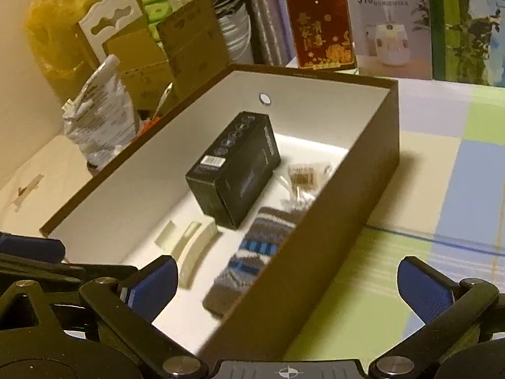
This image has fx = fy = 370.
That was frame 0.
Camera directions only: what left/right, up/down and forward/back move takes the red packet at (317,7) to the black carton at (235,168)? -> 10.6 cm left, 27.3 cm down, 17.4 cm back
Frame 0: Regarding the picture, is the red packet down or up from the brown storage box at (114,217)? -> up
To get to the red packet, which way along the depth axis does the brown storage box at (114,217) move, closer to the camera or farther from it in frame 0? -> farther
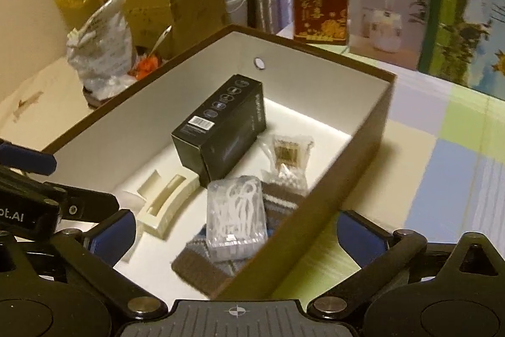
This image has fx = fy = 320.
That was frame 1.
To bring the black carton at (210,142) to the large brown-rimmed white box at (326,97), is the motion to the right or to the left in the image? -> right
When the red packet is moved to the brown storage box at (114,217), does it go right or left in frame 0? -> left
